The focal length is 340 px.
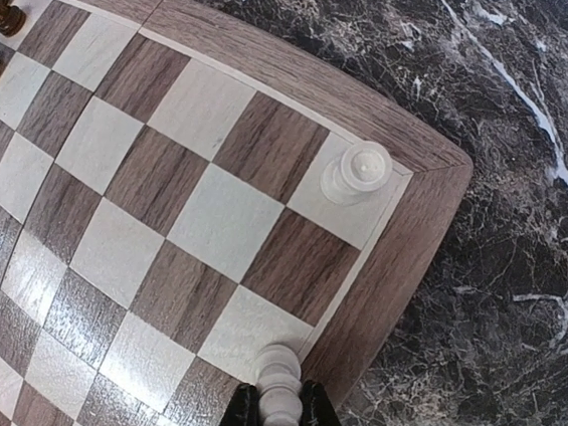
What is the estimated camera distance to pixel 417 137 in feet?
0.387

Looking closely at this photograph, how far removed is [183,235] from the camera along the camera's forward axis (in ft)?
0.376

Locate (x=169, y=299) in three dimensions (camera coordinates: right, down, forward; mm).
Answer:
(-40, 30, 113)

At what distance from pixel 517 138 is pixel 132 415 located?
22.4 cm

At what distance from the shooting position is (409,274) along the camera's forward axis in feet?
0.377

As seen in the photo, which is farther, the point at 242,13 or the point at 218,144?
the point at 242,13

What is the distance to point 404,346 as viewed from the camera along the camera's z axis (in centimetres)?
14.5

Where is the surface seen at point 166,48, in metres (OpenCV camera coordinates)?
(-0.045, -0.064, 0.118)

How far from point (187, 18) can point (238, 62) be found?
0.102ft

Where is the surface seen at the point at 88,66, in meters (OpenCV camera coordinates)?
(-0.079, -0.061, 0.117)

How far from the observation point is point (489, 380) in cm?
14.7

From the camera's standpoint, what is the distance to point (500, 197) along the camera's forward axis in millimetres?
151

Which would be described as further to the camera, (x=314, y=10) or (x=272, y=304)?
(x=314, y=10)

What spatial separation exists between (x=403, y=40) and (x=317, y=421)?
0.545 ft

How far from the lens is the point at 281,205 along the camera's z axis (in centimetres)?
11.6

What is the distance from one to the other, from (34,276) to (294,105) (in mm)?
121

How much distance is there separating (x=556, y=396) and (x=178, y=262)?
234 mm

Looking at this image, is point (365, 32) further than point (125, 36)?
Yes

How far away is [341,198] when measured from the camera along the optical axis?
0.362 ft

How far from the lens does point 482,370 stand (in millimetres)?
147

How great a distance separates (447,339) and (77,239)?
0.168m
